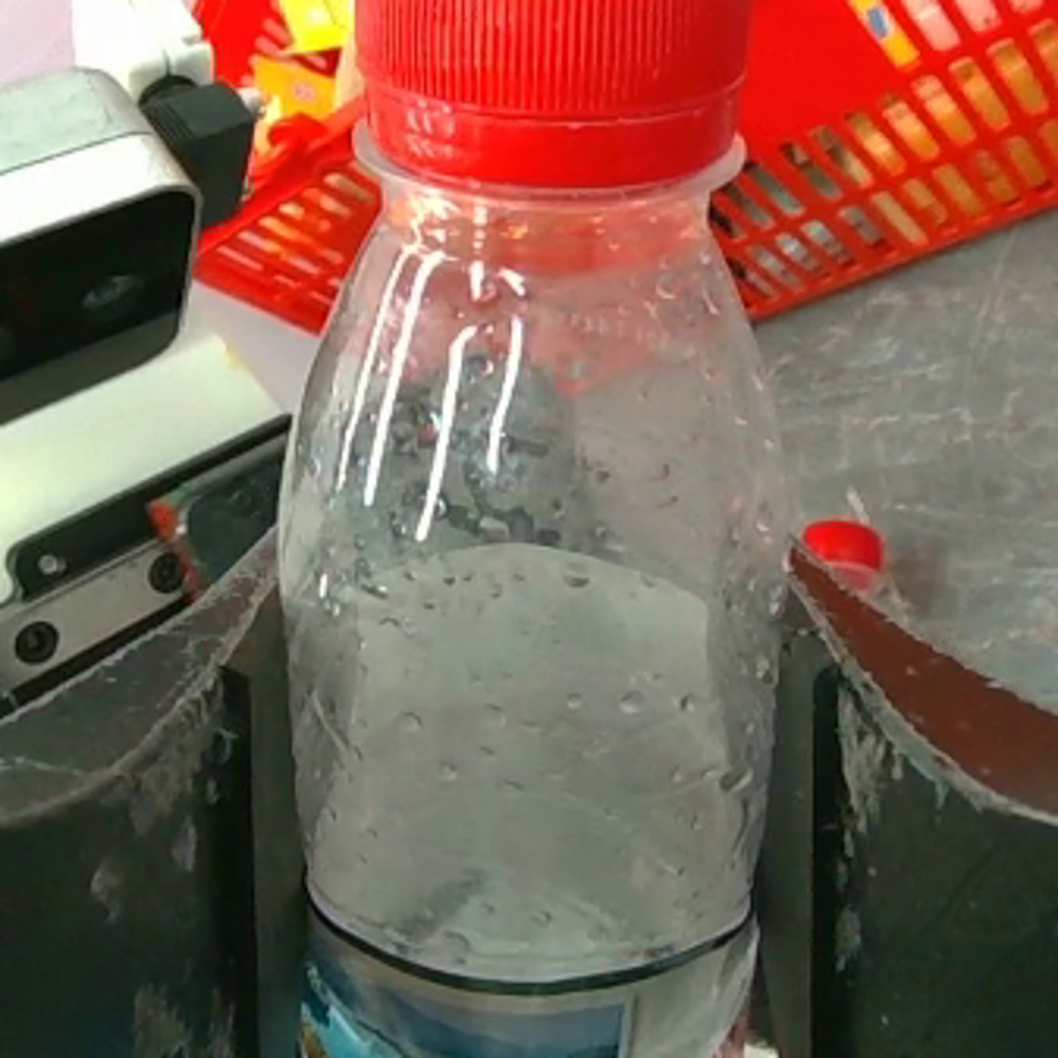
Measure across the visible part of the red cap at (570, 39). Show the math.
True span ≈ 3.0 cm
Endpoints: (356, 39), (748, 39)
Span in the image = 748 − 356 = 392 px
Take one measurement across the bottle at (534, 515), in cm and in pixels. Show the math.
True span ≈ 4.5 cm
Endpoints: (284, 511), (789, 521)
Span in the image = √((789 − 284)² + (521 − 511)²) = 505 px
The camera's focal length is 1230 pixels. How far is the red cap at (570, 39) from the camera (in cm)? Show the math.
Depth = focal length × true span ÷ span in the image = 1230 × 3.0 ÷ 392 = 9.4 cm
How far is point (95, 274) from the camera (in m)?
0.162
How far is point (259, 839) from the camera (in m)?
0.094
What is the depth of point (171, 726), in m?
0.085
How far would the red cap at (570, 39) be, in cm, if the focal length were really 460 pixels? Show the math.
Depth = focal length × true span ÷ span in the image = 460 × 3.0 ÷ 392 = 3.5 cm
